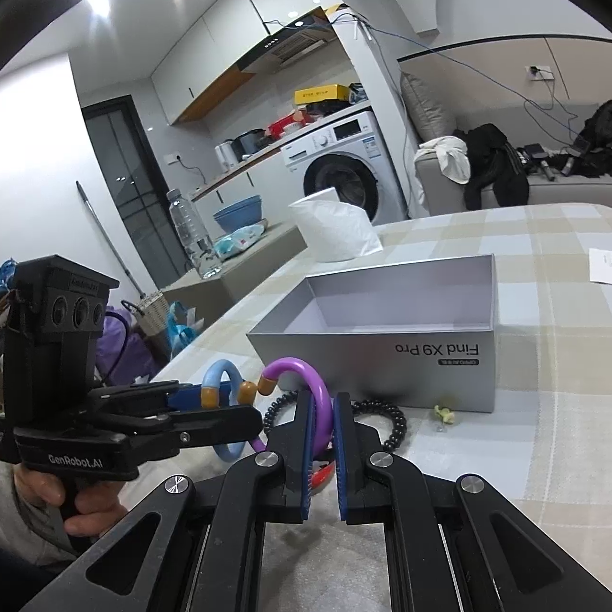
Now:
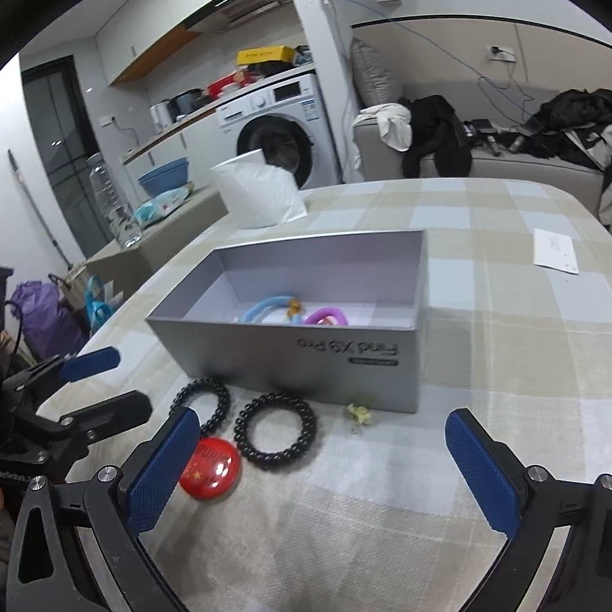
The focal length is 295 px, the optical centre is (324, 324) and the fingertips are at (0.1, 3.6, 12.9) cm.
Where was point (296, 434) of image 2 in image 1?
[387, 434]
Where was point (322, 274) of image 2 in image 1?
[404, 298]
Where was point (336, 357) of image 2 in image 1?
[427, 360]
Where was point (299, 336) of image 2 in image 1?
[396, 342]
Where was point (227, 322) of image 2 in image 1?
[328, 333]
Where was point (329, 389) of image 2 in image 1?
[417, 393]
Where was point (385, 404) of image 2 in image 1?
[466, 405]
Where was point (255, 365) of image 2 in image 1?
[350, 374]
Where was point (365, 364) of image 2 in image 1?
[451, 365]
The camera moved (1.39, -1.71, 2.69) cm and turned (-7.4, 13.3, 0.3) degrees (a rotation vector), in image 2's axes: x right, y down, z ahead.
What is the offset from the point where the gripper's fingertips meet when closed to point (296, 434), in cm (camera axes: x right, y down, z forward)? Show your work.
Match in image 1: (387, 434)
Lens distortion: small
With the camera's turn undone = (387, 434) rotated by (7.4, -13.3, -0.3) degrees = (317, 390)
Parallax in y = 390 - 434 = -44 px
Pixels from centre = 390 - 324 = 66 px
Depth = (focal length * move down - pixels from centre * move ahead) / parallax = (295 * (-1.71) - 66 * 2.69) / (-44) = (-504.45 - 177.54) / (-44) = -681.99 / (-44) = 15.5 cm
Right of the camera: about -1.6 cm
Down from the camera: about 6.1 cm
From the fingertips = (right, down, depth) - fingertips = (-1.6, 6.1, 15.5) - (0.1, 3.6, 12.9) = (-1.7, 2.5, 2.6) cm
Between the fingers? no
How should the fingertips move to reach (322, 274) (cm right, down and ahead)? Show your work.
Match in image 1: (404, 298)
Lens distortion: too large to triangulate
Depth: about 23.0 cm
Right of the camera = (x - centre x) * depth / focal length = (322 - 324) * 23.0 / 295 = -0.2 cm
Down from the camera = (y - centre y) * depth / focal length = (274 - 324) * 23.0 / 295 = -3.9 cm
From the fingertips = (right, down, depth) - fingertips = (-0.2, -3.9, 23.0) - (0.1, 3.6, 12.9) = (-0.3, -7.5, 10.1) cm
Between the fingers? no
